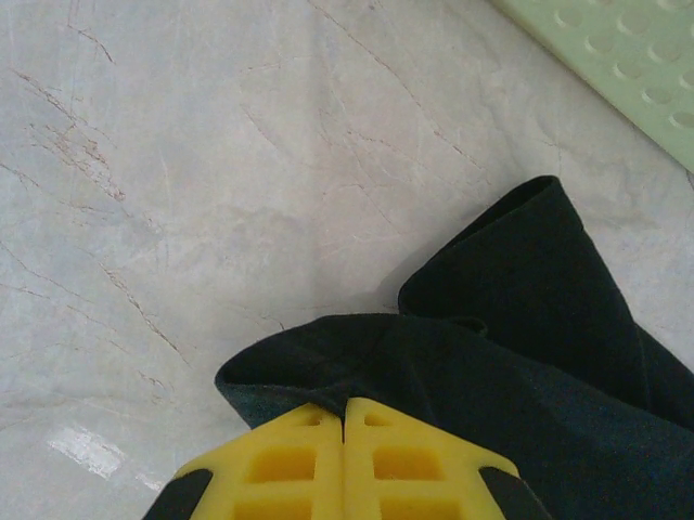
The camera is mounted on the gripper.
(1) please estimate depth for point (631, 56)
Solution: 0.148 m
(2) Can you measure point (376, 226) to point (630, 198)?
Solution: 0.114 m
(3) Given point (176, 143) and point (630, 198), return the one farther from the camera.
Solution: point (630, 198)
(4) Find the distance between point (140, 73) and the camera.
Solution: 0.152 m
(5) How far from point (558, 125) is point (591, 242)?
Solution: 0.051 m
